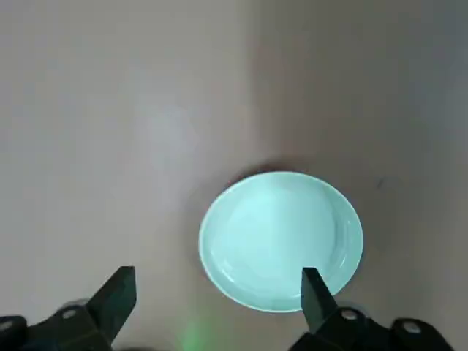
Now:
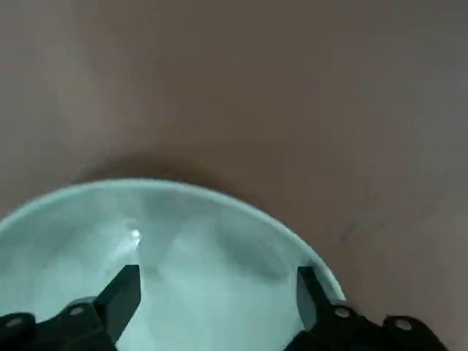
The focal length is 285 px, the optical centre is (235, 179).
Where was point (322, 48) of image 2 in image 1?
[369, 101]
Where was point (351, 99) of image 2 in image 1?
[382, 119]
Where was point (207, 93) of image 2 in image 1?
[323, 121]
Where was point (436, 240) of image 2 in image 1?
[425, 178]
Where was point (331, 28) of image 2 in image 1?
[373, 93]
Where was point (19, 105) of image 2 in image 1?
[239, 131]
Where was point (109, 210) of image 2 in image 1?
[278, 174]
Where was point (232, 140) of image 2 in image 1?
[333, 139]
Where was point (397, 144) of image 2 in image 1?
[402, 136]
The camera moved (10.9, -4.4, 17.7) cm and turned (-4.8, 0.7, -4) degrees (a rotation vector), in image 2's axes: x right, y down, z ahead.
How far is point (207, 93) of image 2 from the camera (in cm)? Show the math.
Match in image 1: (323, 121)
Lens distortion: small
Corrected for the turn = (323, 121) rotated by (4.8, -0.7, 4) degrees = (326, 102)
Disparity in x = 326 - 207 = 119 px
Pixels from centre = 326 - 235 = 91 px
Depth = (focal length * move right - pixels from centre * move ahead) / disparity = (285 * 10.9 - 91 * 17.7) / 119 = (3106.5 - 1610.7) / 119 = 1495.8 / 119 = 12.6 cm
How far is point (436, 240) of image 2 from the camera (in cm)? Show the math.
Match in image 1: (425, 178)
Lens distortion: small
Corrected for the turn = (425, 178) rotated by (4.8, -0.7, 4) degrees = (421, 167)
Disparity in y = 167 - 240 = -73 px
Pixels from centre = 167 - 179 = -12 px
Depth = (focal length * move down - pixels from centre * move ahead) / disparity = (285 * (-4.4) - (-12) * 17.7) / (-73) = (-1254 - (-212.4)) / (-73) = -1041.6 / (-73) = 14.3 cm
